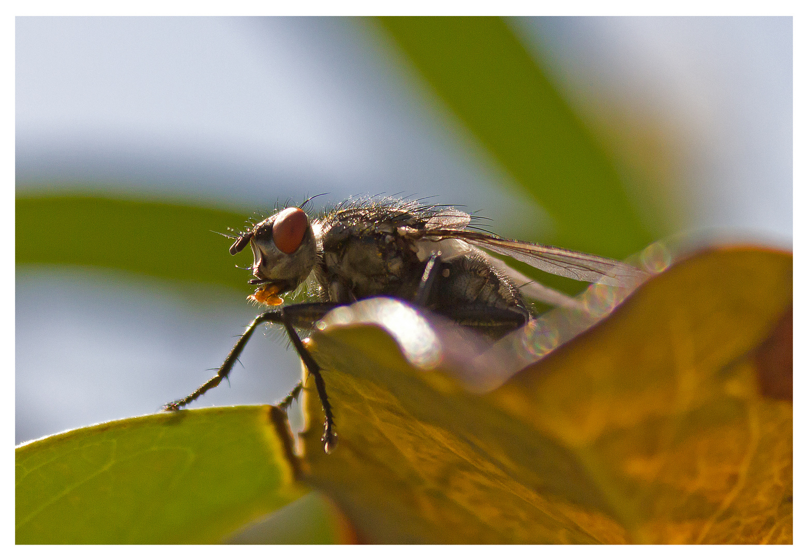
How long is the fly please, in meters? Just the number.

0.012

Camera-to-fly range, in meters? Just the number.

0.025

